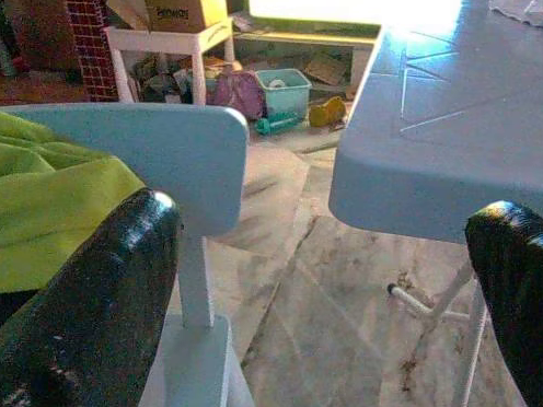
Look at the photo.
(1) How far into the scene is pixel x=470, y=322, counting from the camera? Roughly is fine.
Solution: Roughly 75 cm.
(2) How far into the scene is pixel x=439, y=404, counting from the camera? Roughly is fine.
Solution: Roughly 93 cm.
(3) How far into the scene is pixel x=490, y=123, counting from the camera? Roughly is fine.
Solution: Roughly 28 cm.
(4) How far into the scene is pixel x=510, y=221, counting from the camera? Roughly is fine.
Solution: Roughly 9 cm.
